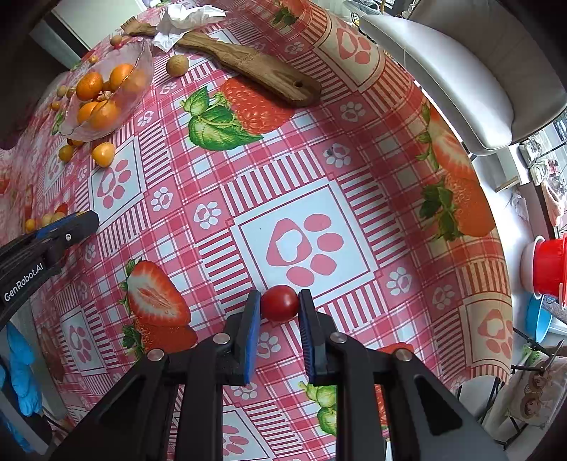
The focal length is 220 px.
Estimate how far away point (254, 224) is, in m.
0.14
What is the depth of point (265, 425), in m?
0.12
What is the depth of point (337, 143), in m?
0.14
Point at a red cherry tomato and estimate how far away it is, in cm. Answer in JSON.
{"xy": [280, 304], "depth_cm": 11.4}
